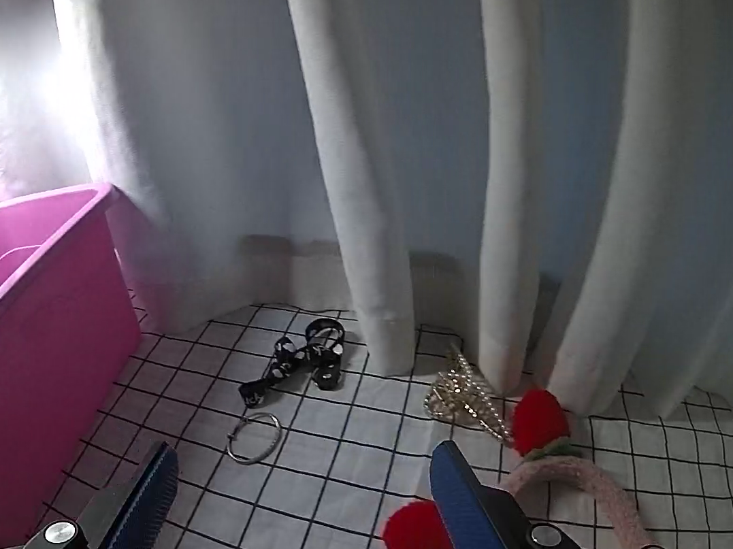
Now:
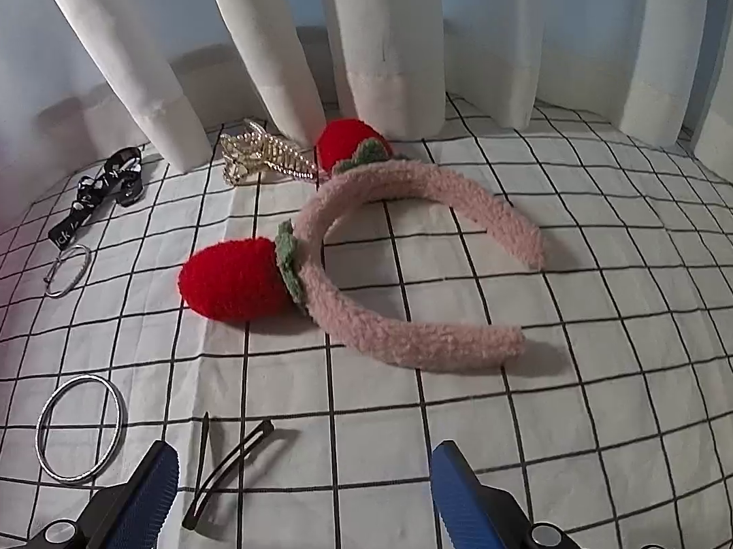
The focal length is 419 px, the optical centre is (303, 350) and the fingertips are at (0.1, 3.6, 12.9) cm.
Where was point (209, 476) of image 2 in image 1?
out of view
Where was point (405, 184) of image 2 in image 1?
[572, 477]
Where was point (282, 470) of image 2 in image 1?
out of view
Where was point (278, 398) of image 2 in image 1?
out of view
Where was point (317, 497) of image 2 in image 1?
out of view
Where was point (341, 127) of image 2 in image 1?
[536, 399]
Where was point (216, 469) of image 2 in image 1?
out of view
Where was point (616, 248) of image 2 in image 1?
out of view
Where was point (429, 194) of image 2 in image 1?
[584, 487]
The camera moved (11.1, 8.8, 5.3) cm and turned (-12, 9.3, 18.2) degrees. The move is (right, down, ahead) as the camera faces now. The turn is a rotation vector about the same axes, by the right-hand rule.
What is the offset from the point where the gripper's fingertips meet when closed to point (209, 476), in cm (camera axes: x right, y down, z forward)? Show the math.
Same point in image 1: out of view, so can't triangulate
Estimated depth ≈ 19.3 cm
Right of the camera ≈ -4.6 cm
Down from the camera ≈ 6.1 cm
From the fingertips = (right, down, depth) - fingertips = (-4.6, 6.1, 19.3) - (0.1, 3.6, 12.9) = (-4.7, 2.5, 6.4) cm
Between the fingers? no
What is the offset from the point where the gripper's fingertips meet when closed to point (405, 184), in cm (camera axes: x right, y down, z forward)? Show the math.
Same point in image 1: (572, 477)
Lens distortion: too large to triangulate
Estimated depth ≈ 26.0 cm
Right of the camera ≈ 6.9 cm
Down from the camera ≈ -11.2 cm
From the fingertips = (right, down, depth) - fingertips = (6.9, -11.2, 26.0) - (0.1, 3.6, 12.9) = (6.8, -14.8, 13.1) cm
Between the fingers? no
